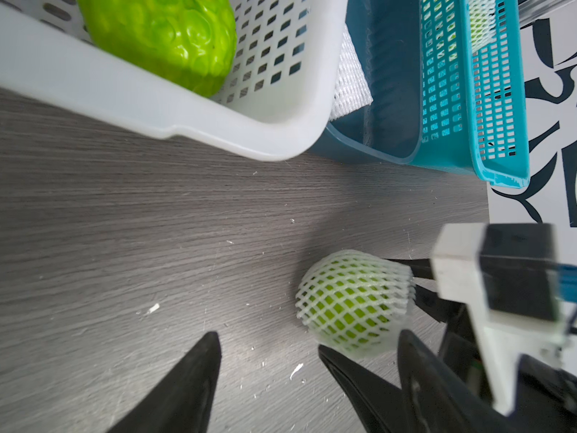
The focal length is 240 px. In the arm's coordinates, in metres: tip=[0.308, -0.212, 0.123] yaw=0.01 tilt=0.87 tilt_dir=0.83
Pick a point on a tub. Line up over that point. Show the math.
Tub: pixel (364, 150)
Spot straight below the gripper: (212, 297)
Error right in the picture ≈ 0.091 m
Error up in the picture ≈ 0.106 m
Picture right, in the arm's axes = (cos(yaw), sin(yaw)) = (cos(0.01), sin(0.01)) = (1.000, 0.010)
Picture up, in the arm's axes = (-sin(yaw), cos(yaw)) = (-0.010, 1.000)
Move = error right × picture right + error up × picture up = 0.091 × (1.000, 0.010) + 0.106 × (-0.010, 1.000) = (0.090, 0.107) m
New position = tip + move = (0.308, -0.212) + (0.090, 0.107) = (0.398, -0.105) m
Distance to move = √(0.090² + 0.107²) = 0.140 m
Lined up before the move (within 0.02 m)? 0.140 ≥ 0.02, so no
